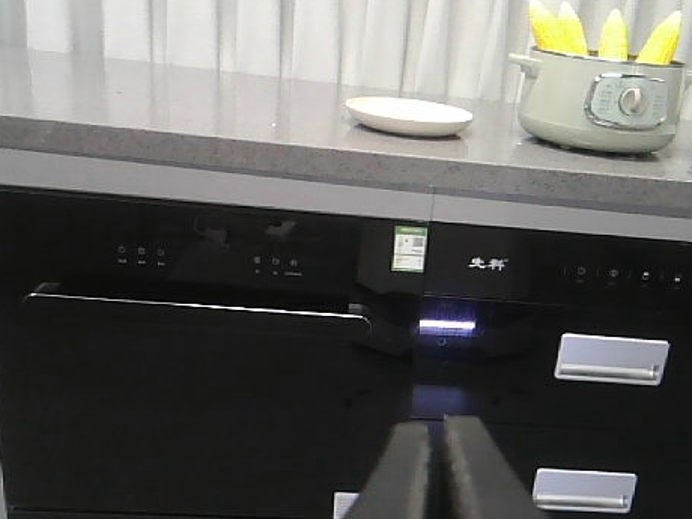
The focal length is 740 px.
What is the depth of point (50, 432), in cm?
108.0
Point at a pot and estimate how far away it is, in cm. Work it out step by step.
Pixel: (587, 103)
Opposite edges: (521, 94), (678, 110)
Apparent span = √((678 − 521)² + (110 − 94)²) = 158 px
Physical span ≈ 24.2 cm
Depth = focal length × physical span / apparent span = 740 × 24.2 / 158 = 113.3 cm
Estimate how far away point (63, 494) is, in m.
1.123
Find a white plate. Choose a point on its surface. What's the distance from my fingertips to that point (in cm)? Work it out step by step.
Where the fingertips would meet: at (436, 469), depth ≈ 12.0 cm
White plate: at (420, 125), depth ≈ 111.9 cm
Ahead = object depth − fingertip depth = 111.9 − 12.0 = 99.9 cm
Right of the fingertips ≈ -2.2 cm
Down from the fingertips ≈ -26.7 cm
Distance = √(ahead² + right² + down²) = √(99.9² + (-2.2)² + (-26.7)²) = 103.4 cm
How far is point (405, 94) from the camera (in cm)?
155.0
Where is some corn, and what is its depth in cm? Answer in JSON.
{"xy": [614, 44], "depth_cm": 121.4}
